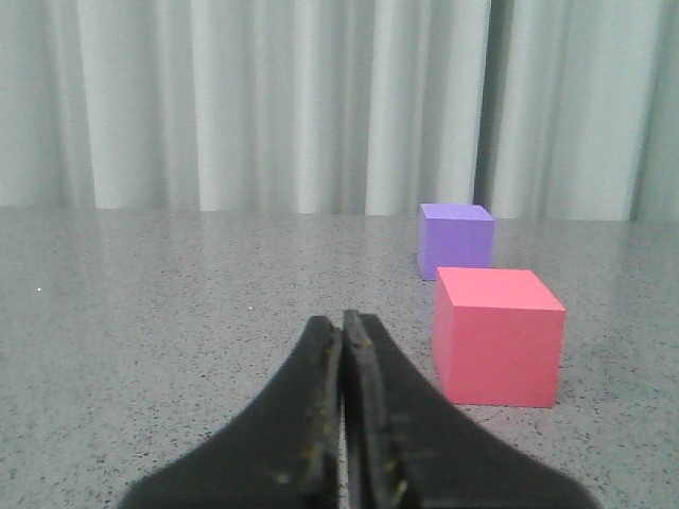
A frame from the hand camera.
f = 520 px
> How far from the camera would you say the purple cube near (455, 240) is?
Approximately 471mm.
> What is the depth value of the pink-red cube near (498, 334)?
It's roughly 284mm from the lens.
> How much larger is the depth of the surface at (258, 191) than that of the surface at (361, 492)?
The surface at (258, 191) sits 665mm further back.
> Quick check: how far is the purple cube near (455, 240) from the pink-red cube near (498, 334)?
Around 194mm.
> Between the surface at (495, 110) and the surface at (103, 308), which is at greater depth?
Farther: the surface at (495, 110)
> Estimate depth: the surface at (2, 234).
Its depth is about 602mm.
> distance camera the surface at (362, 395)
Roughly 88mm from the viewpoint.
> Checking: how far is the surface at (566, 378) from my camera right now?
326mm, roughly.
